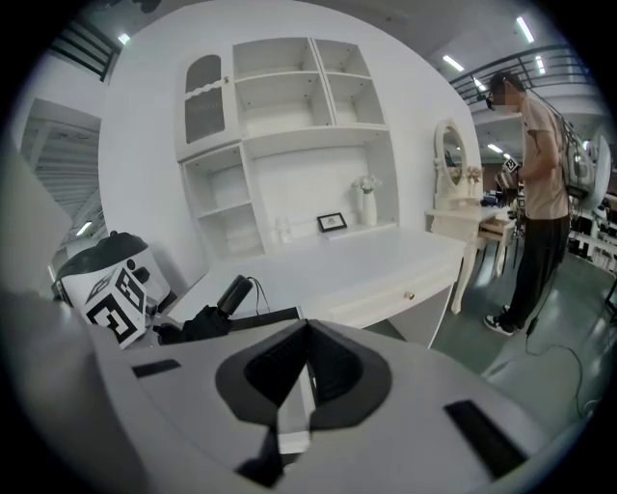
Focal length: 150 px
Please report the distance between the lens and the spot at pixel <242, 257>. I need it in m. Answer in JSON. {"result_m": 0.658}
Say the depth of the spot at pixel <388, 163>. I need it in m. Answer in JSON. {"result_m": 0.644}
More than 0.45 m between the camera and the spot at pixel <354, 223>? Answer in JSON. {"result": true}
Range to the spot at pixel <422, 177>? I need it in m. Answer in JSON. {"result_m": 0.924}
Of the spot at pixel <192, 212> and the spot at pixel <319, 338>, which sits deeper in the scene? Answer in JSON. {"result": "spot at pixel <192, 212>"}
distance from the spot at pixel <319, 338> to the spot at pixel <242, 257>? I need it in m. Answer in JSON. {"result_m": 0.661}
